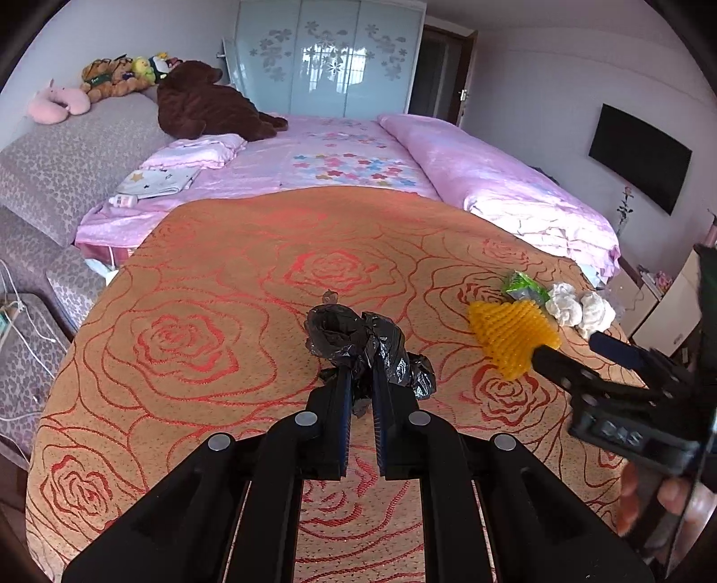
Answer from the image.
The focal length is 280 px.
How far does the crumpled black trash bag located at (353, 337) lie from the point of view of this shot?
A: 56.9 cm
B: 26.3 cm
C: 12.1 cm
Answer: C: 12.1 cm
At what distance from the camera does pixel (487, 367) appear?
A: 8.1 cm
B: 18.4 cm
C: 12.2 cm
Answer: B: 18.4 cm
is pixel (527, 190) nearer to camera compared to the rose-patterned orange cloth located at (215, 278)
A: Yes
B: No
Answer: B: No
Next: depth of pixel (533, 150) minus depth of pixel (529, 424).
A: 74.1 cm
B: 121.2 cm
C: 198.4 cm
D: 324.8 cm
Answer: C: 198.4 cm
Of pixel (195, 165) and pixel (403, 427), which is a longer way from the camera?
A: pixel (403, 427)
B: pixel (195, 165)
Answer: B: pixel (195, 165)
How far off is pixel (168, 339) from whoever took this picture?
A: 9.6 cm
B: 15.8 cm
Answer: B: 15.8 cm
